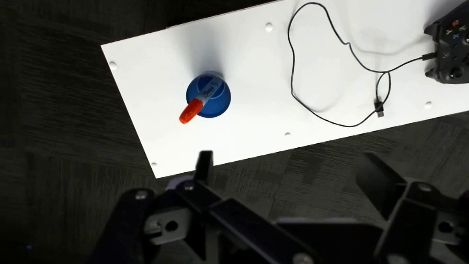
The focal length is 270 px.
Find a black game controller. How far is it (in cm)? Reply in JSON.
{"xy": [448, 30], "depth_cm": 46.5}
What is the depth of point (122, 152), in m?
1.262
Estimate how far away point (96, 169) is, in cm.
129.5
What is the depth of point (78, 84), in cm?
112.2
